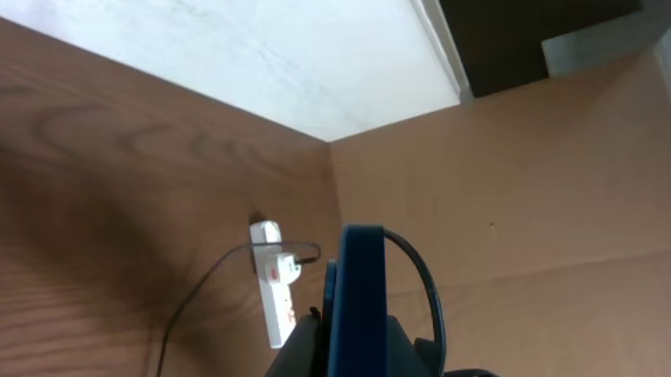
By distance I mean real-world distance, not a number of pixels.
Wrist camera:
Prompt: Quick check: how far is pixel [524, 320] from pixel [384, 331]?
Response: 40.5 inches

Prompt: Which is nearest the camera out of pixel [111, 74] and pixel [524, 320]?
Response: pixel [111, 74]

Prompt: I need to know if pixel [308, 293] is closer than 70 inches to the camera.
Response: yes

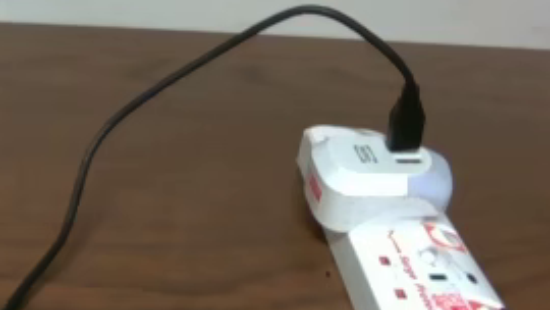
Prompt: Quick check: how far is pixel [161, 1] from pixel [216, 233]?
Response: 11.5 inches

Prompt: Which is nearest the camera out of pixel [343, 190] and pixel [516, 21]?
Response: pixel [343, 190]

Prompt: I need to know if pixel [121, 174] is closer than 6.6 inches to the camera.
Response: no

